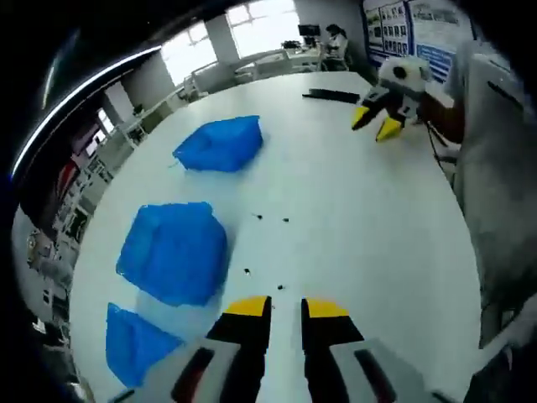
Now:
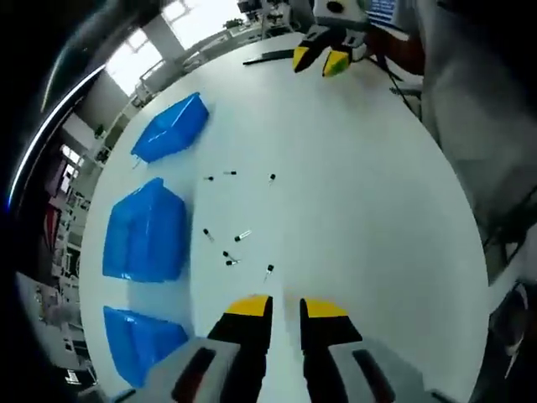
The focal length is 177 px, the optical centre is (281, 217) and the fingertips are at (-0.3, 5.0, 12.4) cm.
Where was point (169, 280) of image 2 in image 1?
[194, 305]
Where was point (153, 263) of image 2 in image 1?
[178, 284]
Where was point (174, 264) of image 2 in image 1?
[204, 295]
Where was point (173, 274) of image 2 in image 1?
[201, 302]
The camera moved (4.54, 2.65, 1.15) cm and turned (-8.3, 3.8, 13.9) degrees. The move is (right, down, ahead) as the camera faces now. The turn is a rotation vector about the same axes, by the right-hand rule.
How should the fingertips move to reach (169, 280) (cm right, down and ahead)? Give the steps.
Same point in image 1: (194, 305)
Lens distortion: too large to triangulate
Depth by eye ≈ 18.2 cm
Right of the camera ≈ -14.3 cm
Down from the camera ≈ 8.0 cm
From the fingertips = (right, down, depth) - fingertips = (-14.3, 8.0, 18.2) - (-0.3, 5.0, 12.4) = (-14.0, 3.0, 5.8) cm
Would closing now pinch that exact spot? no
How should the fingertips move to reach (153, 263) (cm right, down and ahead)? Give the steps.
Same point in image 1: (178, 284)
Lens distortion: too large to triangulate
Depth by eye ≈ 14.3 cm
Right of the camera ≈ -13.2 cm
Down from the camera ≈ 4.7 cm
From the fingertips = (right, down, depth) - fingertips = (-13.2, 4.7, 14.3) - (-0.3, 5.0, 12.4) = (-12.9, -0.3, 1.9) cm
Would closing now pinch that exact spot? no
